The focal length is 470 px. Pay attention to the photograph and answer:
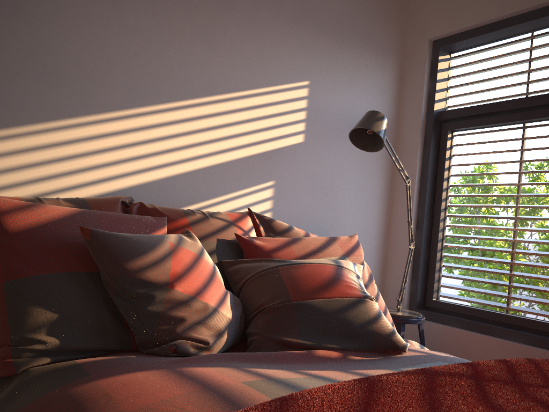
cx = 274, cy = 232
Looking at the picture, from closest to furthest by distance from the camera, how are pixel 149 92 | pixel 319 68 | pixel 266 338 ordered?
pixel 266 338, pixel 149 92, pixel 319 68

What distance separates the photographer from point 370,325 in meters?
1.71

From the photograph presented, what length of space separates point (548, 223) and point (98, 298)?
2499 mm

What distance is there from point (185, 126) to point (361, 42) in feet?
4.81

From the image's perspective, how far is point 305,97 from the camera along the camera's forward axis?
2919 mm

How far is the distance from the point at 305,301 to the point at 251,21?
5.68ft

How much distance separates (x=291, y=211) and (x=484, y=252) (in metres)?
1.28

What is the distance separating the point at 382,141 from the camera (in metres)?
2.53

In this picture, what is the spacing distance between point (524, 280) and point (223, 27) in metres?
2.27

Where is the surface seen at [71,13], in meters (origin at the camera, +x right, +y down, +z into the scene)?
(-0.90, -0.97, 2.10)

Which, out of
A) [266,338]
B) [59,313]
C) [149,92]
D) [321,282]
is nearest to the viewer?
[59,313]

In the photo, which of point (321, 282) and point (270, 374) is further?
point (321, 282)

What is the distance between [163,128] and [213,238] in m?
0.66

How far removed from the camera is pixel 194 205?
251cm

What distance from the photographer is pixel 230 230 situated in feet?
7.40

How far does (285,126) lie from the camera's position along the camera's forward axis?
9.32 ft

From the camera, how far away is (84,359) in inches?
53.2

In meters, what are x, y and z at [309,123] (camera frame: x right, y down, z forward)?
(0.21, -0.68, 2.95)

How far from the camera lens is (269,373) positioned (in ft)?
4.21

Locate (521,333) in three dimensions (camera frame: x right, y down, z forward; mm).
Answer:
(1413, 579, 2717)

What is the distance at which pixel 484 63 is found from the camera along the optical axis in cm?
315

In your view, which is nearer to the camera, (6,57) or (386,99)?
(6,57)

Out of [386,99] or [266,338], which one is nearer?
[266,338]
